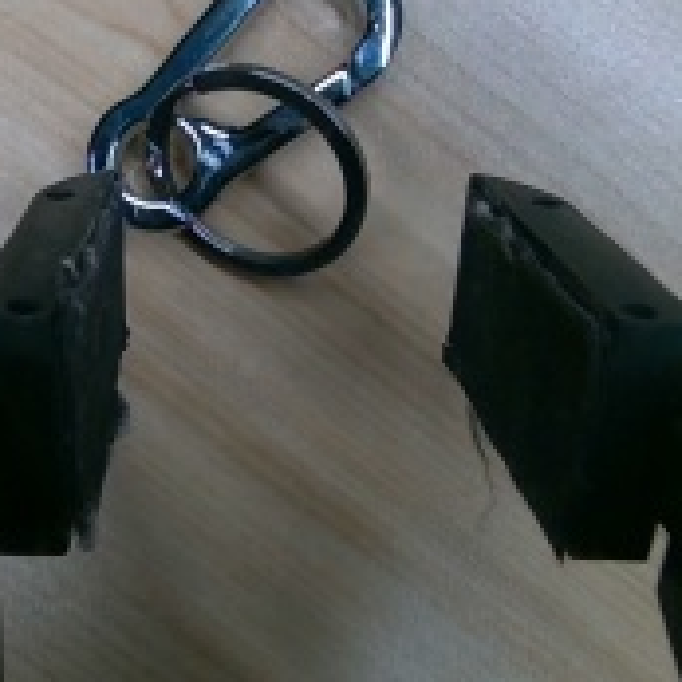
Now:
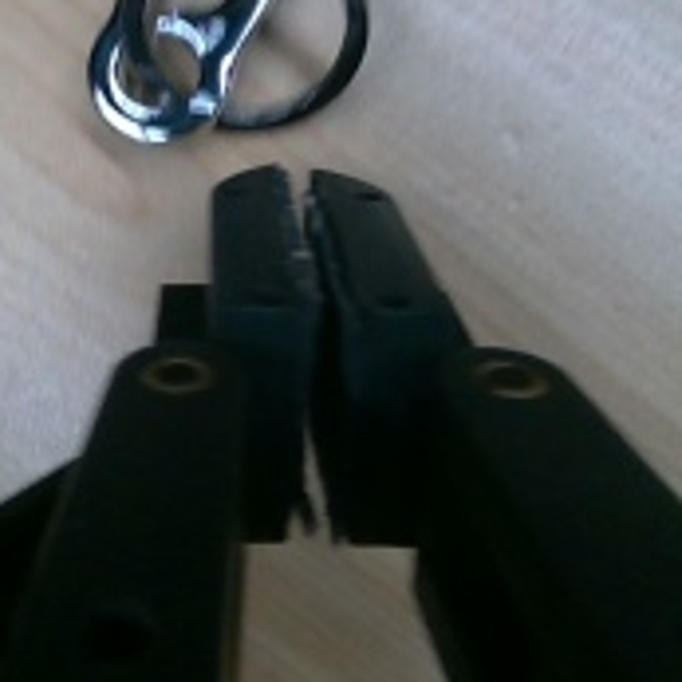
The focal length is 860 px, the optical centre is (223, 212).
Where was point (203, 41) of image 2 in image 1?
moved
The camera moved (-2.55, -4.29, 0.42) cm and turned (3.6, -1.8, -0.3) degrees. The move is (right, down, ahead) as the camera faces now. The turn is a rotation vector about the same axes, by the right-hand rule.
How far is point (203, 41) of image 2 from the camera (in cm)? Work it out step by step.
Same point in image 1: it moved, so can't triangulate
Depth ≈ 11.5 cm
